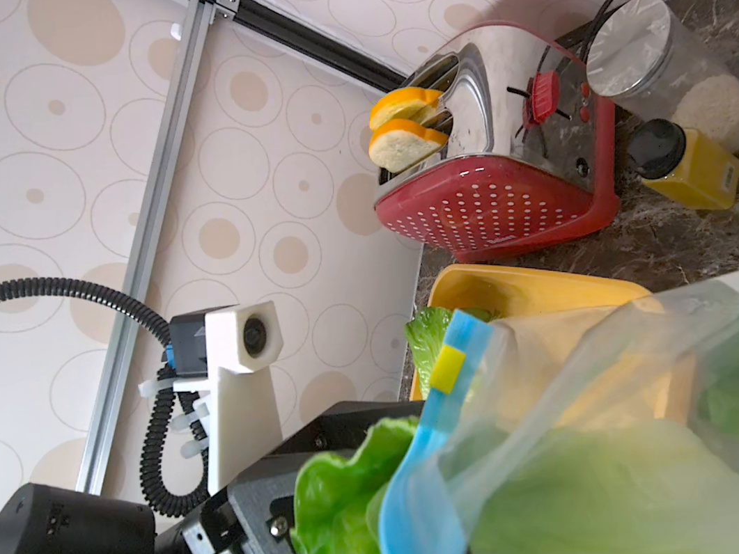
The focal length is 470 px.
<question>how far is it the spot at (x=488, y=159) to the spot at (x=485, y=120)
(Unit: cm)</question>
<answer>3.5 cm</answer>
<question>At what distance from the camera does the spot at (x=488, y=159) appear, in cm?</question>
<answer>42.3 cm</answer>
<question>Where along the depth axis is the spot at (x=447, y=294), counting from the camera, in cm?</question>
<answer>63.5 cm</answer>
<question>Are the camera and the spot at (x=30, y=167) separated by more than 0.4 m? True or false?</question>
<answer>true</answer>
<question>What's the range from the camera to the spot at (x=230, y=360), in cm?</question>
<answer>24.0 cm</answer>
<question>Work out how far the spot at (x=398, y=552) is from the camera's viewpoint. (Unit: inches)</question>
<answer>3.0 in</answer>
